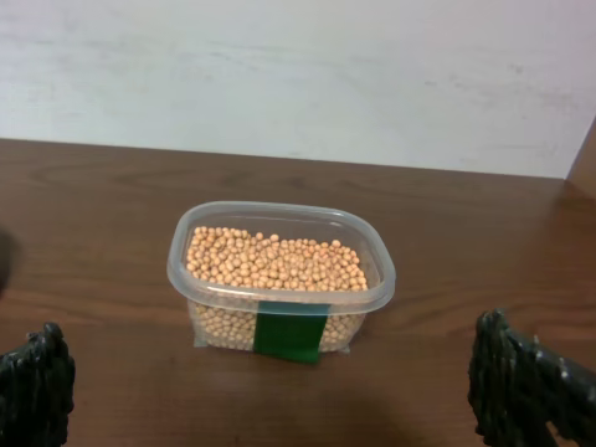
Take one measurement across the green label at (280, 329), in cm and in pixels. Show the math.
True size ≈ 4.6 cm
Endpoints: (255, 326), (322, 334)
Apparent size = √((322 - 255)² + (334 - 326)²) = 67 px
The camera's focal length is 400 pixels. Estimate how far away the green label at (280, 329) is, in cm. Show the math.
Distance from the camera = focal length · true size / apparent size = 400 · 4.6 / 67 = 27.5 cm
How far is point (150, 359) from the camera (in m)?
0.29
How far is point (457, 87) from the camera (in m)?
0.59
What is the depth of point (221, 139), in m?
0.61
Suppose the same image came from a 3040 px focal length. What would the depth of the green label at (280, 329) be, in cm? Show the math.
Distance from the camera = focal length · true size / apparent size = 3040 · 4.6 / 67 = 208.7 cm
